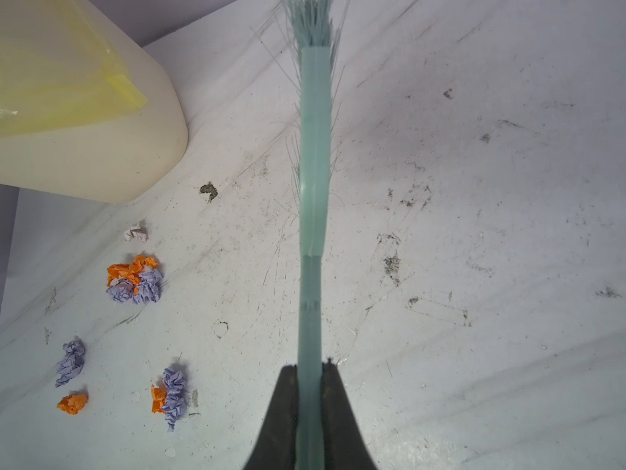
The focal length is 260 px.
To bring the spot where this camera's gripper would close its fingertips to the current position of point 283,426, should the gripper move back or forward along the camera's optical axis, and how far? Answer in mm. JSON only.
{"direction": "back", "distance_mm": 28}

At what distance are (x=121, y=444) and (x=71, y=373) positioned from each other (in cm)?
13.3

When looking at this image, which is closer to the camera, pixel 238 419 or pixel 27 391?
pixel 238 419

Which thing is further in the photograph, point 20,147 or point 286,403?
point 20,147

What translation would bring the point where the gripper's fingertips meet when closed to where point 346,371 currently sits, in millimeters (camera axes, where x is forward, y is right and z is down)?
(170, 36, 78)

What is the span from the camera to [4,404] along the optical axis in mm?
469

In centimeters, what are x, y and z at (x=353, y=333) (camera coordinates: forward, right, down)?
(26.8, 4.0, 9.1)

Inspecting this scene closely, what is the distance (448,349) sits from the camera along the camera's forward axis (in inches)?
9.35

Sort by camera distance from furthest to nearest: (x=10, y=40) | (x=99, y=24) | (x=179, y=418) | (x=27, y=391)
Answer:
(x=27, y=391), (x=179, y=418), (x=99, y=24), (x=10, y=40)

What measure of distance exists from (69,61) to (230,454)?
0.399m

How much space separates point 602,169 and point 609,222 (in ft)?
0.132

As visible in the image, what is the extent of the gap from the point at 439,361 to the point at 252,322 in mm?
195

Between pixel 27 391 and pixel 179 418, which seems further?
pixel 27 391

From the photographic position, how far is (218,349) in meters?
0.321

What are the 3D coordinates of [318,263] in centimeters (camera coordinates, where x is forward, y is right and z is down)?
(9.8, 0.2, 1.0)

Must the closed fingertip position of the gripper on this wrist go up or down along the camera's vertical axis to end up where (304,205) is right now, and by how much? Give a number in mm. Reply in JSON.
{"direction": "up", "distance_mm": 57}

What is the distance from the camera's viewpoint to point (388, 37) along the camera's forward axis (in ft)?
0.959

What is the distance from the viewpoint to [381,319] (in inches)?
10.25

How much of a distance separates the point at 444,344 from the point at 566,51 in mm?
263

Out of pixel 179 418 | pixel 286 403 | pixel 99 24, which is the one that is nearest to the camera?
pixel 286 403

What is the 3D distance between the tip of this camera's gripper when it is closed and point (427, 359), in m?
0.190

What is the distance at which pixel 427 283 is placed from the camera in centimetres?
25.0

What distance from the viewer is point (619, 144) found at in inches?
8.41

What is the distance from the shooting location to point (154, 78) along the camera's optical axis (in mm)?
339

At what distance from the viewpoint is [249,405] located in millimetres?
298

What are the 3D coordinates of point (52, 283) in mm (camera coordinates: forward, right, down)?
(462, -468, 81)

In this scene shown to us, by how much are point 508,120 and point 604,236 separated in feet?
0.375
